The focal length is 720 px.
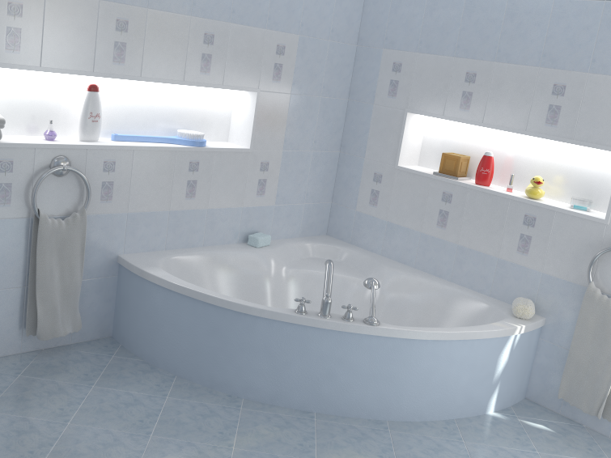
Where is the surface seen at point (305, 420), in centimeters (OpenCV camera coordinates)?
(0, 84, 318)

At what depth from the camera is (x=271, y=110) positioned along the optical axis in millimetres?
4077

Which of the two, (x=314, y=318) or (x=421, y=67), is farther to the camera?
(x=421, y=67)

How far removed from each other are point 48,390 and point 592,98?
9.26 ft

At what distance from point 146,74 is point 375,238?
1742mm

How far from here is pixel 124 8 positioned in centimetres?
327

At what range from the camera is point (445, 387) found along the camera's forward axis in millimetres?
3343

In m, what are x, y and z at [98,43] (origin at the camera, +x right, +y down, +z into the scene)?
(-0.94, -0.85, 3.23)

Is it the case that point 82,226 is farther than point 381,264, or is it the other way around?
point 381,264

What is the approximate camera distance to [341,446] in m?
3.02

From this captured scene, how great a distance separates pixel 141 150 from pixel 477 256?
6.14 ft

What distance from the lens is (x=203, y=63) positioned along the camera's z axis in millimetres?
3663

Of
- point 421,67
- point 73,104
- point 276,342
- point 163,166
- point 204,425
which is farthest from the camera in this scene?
point 421,67

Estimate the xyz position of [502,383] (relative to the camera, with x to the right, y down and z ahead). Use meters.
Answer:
(0.96, 0.75, 3.54)

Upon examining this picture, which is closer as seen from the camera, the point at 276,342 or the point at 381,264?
the point at 276,342

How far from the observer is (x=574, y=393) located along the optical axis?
11.6ft

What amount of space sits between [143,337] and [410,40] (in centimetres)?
224

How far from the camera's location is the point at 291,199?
14.4ft

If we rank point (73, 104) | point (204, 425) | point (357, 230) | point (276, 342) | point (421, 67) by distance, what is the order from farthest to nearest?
point (357, 230) → point (421, 67) → point (73, 104) → point (276, 342) → point (204, 425)

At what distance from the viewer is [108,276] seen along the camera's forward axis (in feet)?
11.8

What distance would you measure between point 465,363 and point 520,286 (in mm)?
641

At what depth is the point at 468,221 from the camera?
3956 mm

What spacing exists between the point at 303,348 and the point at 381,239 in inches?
53.7
